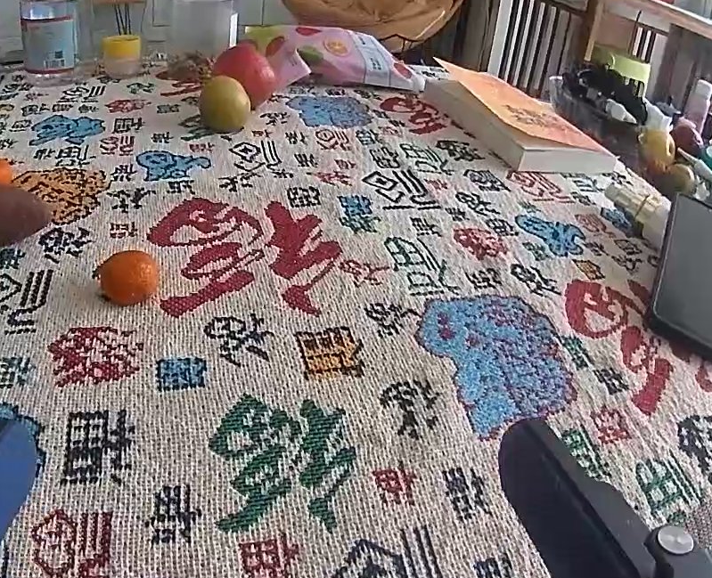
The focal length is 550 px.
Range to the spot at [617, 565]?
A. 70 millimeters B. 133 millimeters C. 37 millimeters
A.
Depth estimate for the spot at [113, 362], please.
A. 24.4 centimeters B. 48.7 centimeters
A.
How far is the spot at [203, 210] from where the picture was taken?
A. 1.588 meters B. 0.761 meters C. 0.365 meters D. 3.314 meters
C.
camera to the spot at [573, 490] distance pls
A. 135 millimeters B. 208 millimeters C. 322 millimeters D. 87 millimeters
D.
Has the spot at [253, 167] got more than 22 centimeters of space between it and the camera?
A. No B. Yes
B.
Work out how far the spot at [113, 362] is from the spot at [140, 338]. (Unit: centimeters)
2.2 centimeters
